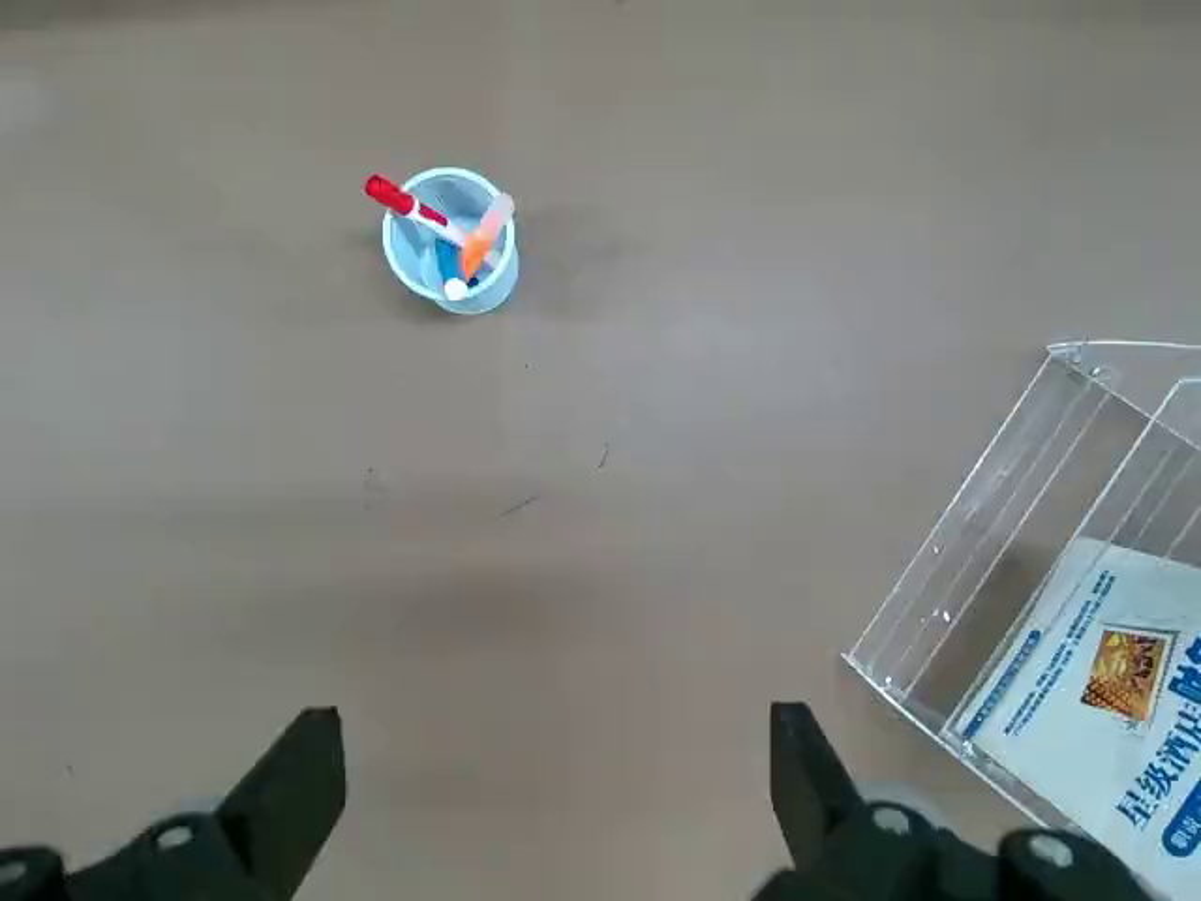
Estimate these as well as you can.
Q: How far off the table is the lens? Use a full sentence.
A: The lens's height over the table is 23.7 inches.
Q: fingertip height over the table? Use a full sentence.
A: To bring its tips level with the table, the hand must descend 17.7 inches.
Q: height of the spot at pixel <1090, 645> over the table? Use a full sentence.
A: Relative to the table, the height of the spot at pixel <1090, 645> is 5.4 inches.
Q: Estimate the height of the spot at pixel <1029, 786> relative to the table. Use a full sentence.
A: Relative to the table, the height of the spot at pixel <1029, 786> is 6.2 inches.
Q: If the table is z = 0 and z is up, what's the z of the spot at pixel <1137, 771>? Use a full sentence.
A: Measured up from the table, the spot at pixel <1137, 771> is at 8.0 inches.
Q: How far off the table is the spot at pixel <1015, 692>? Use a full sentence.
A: The spot at pixel <1015, 692> is 4.3 inches above the table.
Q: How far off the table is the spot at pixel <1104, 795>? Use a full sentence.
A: Measured up from the table, the spot at pixel <1104, 795> is at 7.7 inches.
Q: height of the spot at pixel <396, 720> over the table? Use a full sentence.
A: Measured up from the table, the spot at pixel <396, 720> is at 0.0 inches.
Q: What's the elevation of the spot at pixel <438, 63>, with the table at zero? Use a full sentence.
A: Measured up from the table, the spot at pixel <438, 63> is at 0.0 inches.
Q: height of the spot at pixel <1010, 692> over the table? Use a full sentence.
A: The spot at pixel <1010, 692> is 4.2 inches above the table.
